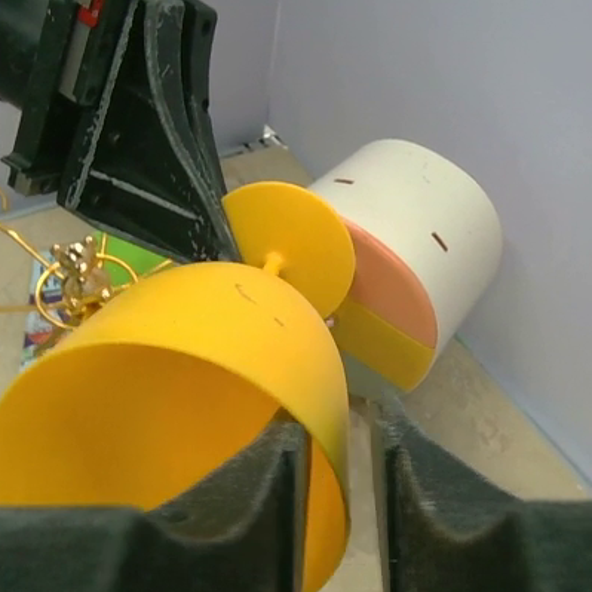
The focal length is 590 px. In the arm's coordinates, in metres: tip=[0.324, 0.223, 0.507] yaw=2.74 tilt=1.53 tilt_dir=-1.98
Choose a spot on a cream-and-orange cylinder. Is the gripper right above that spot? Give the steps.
Cream-and-orange cylinder: pixel (416, 252)
Going straight down, the gripper lands at: (336, 402)
Error right in the picture ≈ 0.117 m
Error up in the picture ≈ 0.306 m
Picture right, in the arm's axes = (cos(yaw), sin(yaw)) = (cos(2.74), sin(2.74)) = (-0.920, 0.391)
Picture up, in the arm's axes = (-sin(yaw), cos(yaw)) = (-0.391, -0.920)
Move = error right × picture right + error up × picture up = 0.117 × (-0.920, 0.391) + 0.306 × (-0.391, -0.920) = (-0.227, -0.236) m
Target = tip + move = (0.324, 0.223) + (-0.227, -0.236) = (0.097, -0.013) m
Distance to move = √((-0.227)² + (-0.236)²) = 0.327 m
Lined up (within 0.02 m)? 0.327 ≥ 0.02, so no
